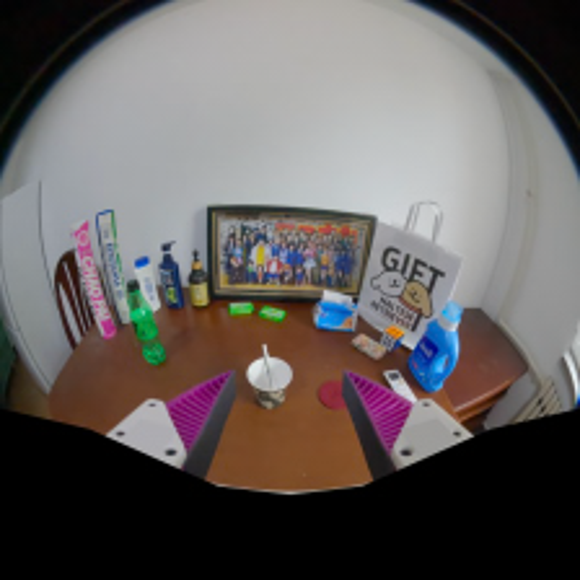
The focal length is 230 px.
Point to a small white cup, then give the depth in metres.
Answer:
(270, 381), 0.485 metres

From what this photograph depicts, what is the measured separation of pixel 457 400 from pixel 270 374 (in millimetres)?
631

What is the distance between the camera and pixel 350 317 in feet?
2.374

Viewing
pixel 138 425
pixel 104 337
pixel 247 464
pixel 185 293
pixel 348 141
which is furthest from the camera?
pixel 185 293

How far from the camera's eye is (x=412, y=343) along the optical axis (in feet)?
2.117

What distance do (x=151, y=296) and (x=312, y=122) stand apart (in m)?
0.847

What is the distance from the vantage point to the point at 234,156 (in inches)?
27.18

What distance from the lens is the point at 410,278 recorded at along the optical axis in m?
0.620

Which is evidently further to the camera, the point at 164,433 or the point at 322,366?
the point at 322,366

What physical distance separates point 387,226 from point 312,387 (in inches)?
20.43

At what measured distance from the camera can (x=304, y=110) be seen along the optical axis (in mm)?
619

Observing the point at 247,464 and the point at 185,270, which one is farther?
the point at 185,270

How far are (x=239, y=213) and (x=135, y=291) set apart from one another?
1.494 feet

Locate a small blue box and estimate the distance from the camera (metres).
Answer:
(337, 312), 0.731 metres

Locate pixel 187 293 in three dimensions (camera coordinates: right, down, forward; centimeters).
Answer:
(-42.3, 1.9, 86.8)

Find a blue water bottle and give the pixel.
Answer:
(436, 348)

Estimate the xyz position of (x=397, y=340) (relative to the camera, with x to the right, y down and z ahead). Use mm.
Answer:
(334, 160, 639)

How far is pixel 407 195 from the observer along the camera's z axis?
2.601 ft

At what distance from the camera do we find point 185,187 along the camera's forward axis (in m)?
0.723

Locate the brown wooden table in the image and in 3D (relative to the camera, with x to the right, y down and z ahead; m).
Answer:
(273, 446), at (-0.035, 0.320, 0.378)

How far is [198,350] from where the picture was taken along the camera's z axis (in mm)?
602
